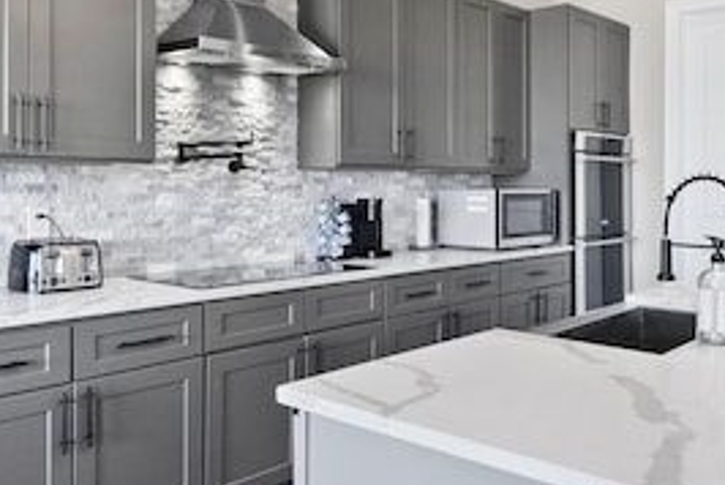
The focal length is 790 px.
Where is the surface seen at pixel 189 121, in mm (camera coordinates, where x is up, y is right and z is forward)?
(535, -723, 3541)

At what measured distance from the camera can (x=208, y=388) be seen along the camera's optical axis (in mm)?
2953

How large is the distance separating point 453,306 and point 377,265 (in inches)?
17.9

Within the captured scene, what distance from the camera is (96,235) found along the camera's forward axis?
10.8 feet

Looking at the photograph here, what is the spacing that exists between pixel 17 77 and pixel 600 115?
343 centimetres

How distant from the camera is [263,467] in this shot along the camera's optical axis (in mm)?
3159

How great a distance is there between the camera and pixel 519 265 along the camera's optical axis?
14.1 ft

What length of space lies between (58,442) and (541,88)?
335cm

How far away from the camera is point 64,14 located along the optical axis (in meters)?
2.84

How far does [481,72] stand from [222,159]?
5.45 feet

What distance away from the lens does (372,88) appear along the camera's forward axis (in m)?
3.90

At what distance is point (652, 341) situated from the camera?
2359 mm

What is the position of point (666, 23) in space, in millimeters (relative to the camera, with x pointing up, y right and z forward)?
(1447, 2006, 4908)

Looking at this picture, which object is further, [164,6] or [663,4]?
[663,4]

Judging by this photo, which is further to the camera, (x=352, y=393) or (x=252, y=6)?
(x=252, y=6)

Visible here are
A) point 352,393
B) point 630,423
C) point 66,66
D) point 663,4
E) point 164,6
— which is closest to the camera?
point 630,423

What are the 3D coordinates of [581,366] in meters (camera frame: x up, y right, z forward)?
(-0.26, 0.47, 1.67)

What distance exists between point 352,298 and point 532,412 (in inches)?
82.1

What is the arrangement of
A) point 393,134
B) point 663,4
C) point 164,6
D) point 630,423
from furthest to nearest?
point 663,4, point 393,134, point 164,6, point 630,423

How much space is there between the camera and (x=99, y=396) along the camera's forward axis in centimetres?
267

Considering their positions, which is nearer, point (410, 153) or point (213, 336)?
point (213, 336)

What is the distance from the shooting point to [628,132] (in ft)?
16.9

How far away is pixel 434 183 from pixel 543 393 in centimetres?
331
